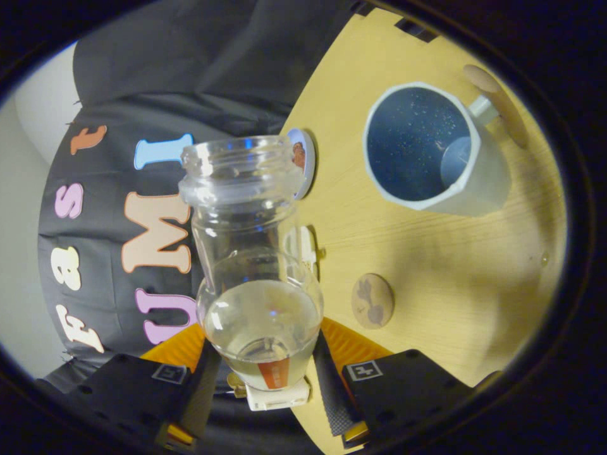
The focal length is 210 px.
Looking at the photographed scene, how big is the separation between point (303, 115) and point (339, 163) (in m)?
0.28

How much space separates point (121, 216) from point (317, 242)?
0.76m

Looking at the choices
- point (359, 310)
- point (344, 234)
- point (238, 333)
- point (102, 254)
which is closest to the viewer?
point (238, 333)

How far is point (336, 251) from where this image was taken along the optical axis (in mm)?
327

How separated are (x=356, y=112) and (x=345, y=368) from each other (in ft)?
1.20

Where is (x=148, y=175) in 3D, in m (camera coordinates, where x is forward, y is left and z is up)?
(0.637, 0.605, 0.253)

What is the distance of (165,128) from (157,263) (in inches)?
27.04

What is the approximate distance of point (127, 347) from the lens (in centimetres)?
49.1

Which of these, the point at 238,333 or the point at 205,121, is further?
the point at 205,121

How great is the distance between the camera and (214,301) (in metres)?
0.08

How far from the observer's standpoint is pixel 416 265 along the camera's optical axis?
18.7 centimetres

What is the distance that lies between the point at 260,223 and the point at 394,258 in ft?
0.64

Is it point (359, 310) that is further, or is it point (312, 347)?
point (359, 310)

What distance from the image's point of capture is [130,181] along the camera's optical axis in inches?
23.94

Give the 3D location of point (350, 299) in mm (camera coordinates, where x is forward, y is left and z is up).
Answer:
(276, -71, -116)

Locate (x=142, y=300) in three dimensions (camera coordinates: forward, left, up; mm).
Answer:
(557, 591, -315)

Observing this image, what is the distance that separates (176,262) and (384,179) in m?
0.74

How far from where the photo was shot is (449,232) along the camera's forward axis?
15.7cm

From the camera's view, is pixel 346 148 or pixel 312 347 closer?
pixel 312 347

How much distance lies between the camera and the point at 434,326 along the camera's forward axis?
0.483ft

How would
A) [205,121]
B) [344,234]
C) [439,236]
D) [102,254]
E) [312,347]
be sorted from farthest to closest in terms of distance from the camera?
[205,121]
[102,254]
[344,234]
[439,236]
[312,347]

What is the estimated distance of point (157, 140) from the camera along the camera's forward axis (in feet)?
2.17

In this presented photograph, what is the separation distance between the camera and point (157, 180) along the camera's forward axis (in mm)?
643
